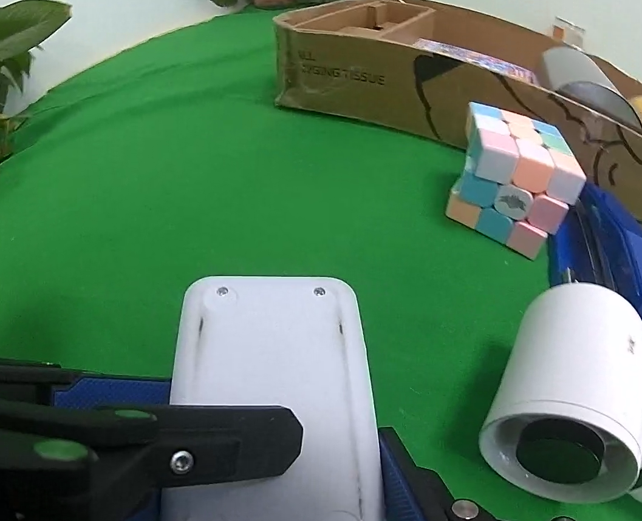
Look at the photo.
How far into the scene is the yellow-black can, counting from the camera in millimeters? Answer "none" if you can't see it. none
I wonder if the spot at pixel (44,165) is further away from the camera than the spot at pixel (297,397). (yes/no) Yes
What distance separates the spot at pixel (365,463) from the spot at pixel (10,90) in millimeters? 878 millimeters
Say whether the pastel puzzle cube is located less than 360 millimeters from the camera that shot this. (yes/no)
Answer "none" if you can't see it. Yes
